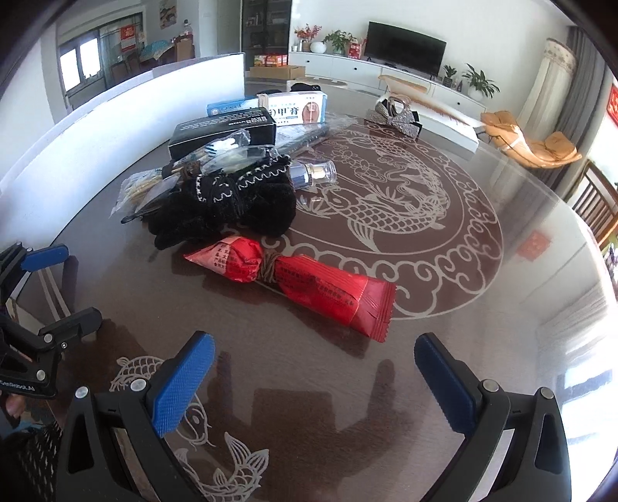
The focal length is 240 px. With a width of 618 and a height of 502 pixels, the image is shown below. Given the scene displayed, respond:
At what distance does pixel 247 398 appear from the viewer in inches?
4.27

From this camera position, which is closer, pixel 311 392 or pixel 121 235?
pixel 311 392

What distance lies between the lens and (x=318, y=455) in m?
0.094

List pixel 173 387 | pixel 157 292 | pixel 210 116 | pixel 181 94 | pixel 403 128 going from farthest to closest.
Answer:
1. pixel 403 128
2. pixel 181 94
3. pixel 210 116
4. pixel 157 292
5. pixel 173 387

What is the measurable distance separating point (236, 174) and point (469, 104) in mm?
2843

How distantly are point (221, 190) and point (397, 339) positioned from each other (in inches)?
5.71

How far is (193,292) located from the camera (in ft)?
0.461

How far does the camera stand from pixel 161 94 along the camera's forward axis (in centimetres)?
20.4

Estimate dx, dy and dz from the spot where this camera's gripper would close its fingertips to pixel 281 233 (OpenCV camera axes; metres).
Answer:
(-0.023, -0.059, 0.037)

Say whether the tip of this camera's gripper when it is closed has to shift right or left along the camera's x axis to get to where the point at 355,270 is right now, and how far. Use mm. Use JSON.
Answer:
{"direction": "right", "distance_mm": 28}

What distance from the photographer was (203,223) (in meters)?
0.139

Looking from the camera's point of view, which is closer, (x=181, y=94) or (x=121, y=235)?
(x=121, y=235)

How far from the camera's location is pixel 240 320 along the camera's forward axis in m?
0.134

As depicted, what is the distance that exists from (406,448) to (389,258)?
0.424ft

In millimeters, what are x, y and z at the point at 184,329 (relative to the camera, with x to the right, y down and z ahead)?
(-78, 39, 126)

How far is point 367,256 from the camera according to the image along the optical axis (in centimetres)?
16.8

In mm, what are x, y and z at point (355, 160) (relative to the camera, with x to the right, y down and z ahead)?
(47, -115, 242)

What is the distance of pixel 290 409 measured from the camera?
0.108 metres

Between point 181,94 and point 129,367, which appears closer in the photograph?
point 129,367

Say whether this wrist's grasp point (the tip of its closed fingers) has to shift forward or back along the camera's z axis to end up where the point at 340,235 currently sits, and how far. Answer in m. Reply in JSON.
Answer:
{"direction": "forward", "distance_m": 0.048}

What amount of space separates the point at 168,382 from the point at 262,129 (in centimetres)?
20.6

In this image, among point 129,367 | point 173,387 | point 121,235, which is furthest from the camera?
point 121,235

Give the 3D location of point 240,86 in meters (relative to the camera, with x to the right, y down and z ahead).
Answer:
(-0.128, -0.316, 0.319)

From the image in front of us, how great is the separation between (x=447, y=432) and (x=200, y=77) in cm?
47.2

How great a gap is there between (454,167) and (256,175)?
28.2 centimetres

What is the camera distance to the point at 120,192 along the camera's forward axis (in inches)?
6.81

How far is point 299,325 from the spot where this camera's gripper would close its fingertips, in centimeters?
1.1
